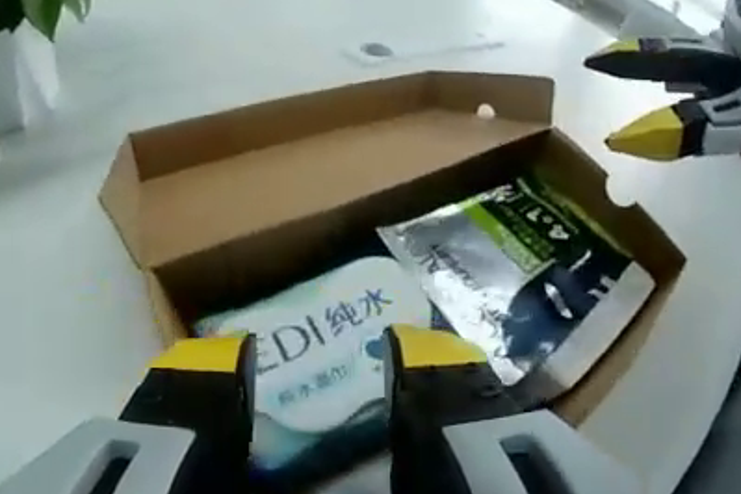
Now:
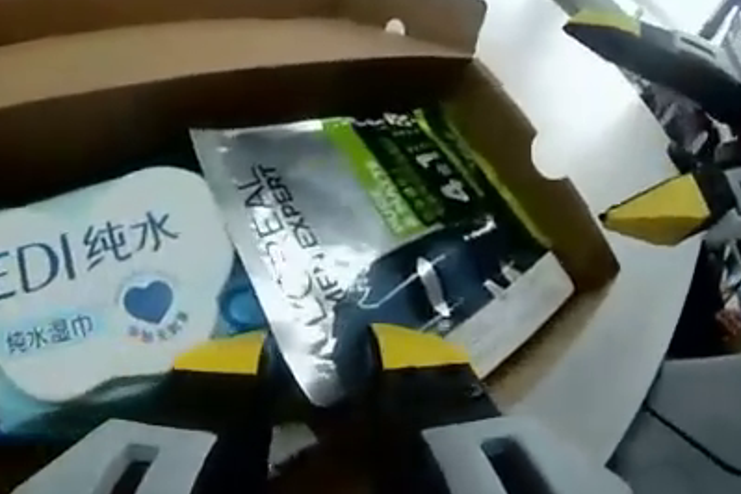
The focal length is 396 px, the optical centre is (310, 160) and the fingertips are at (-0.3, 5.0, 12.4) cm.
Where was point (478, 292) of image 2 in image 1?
[587, 299]
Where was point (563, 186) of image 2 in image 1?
[634, 210]
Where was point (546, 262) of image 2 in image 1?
[632, 269]
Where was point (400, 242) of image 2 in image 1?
[530, 276]
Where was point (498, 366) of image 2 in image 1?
[608, 348]
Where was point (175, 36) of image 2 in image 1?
[317, 152]
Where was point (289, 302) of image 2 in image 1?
[474, 328]
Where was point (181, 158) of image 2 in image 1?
[373, 249]
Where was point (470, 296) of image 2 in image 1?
[583, 302]
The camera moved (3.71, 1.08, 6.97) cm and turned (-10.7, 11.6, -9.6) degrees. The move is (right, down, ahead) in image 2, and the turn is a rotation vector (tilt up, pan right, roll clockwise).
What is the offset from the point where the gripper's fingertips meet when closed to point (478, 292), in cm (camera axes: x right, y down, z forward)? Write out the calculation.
Match in image 1: (587, 299)
Lens distortion: too large to triangulate
Depth ≈ 15.1 cm
Right of the camera ≈ 7.2 cm
Down from the camera ≈ 5.6 cm
Offset = (right, down, depth) − fingertips = (7.2, 5.6, 15.1) − (-0.3, 5.0, 12.4) = (7.5, 0.6, 2.7) cm
Would closing now pinch that exact spot? no
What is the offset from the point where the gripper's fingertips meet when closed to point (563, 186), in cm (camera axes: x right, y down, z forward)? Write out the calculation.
Match in image 1: (634, 210)
Lens distortion: too large to triangulate
Depth ≈ 17.8 cm
Right of the camera ≈ 13.4 cm
Down from the camera ≈ 1.4 cm
Offset = (right, down, depth) − fingertips = (13.4, 1.4, 17.8) − (-0.3, 5.0, 12.4) = (13.7, -3.6, 5.4) cm
Would closing now pinch that exact spot? no
